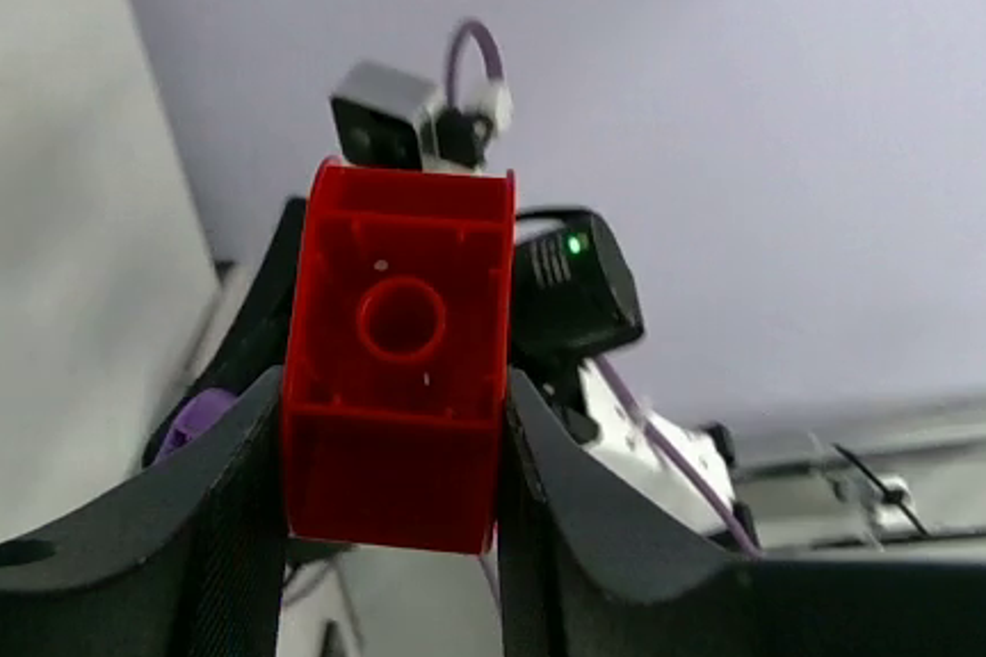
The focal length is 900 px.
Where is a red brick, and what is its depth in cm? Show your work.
Position in the image: (395, 320)
Opposite edges: (380, 544), (414, 169)
Apparent size = √((414 − 380)² + (544 − 169)²) = 377 px
True size ≈ 5.6 cm
Depth = focal length × true size ÷ apparent size = 900 × 5.6 ÷ 377 = 13.4 cm
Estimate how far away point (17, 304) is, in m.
0.483
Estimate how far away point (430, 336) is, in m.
0.133
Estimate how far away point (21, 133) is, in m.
0.510
